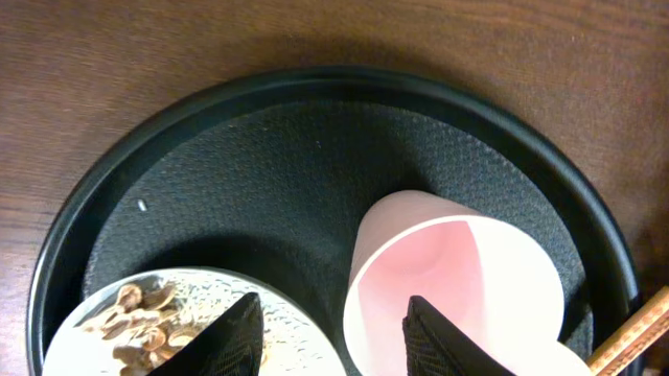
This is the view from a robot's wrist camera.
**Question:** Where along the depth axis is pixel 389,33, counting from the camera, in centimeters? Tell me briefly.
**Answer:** The distance from the camera to pixel 389,33 is 18.5 centimeters.

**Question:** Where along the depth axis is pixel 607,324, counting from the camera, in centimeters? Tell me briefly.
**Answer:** The distance from the camera to pixel 607,324 is 20.2 centimeters.

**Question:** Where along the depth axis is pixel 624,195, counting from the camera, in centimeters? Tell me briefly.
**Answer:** The distance from the camera to pixel 624,195 is 20.0 centimeters.

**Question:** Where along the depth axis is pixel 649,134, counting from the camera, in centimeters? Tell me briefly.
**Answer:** The distance from the camera to pixel 649,134 is 19.3 centimeters.

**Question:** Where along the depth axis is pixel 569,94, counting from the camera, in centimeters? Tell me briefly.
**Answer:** The distance from the camera to pixel 569,94 is 18.9 centimeters.

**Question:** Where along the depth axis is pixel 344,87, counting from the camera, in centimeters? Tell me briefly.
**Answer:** The distance from the camera to pixel 344,87 is 17.7 centimeters.

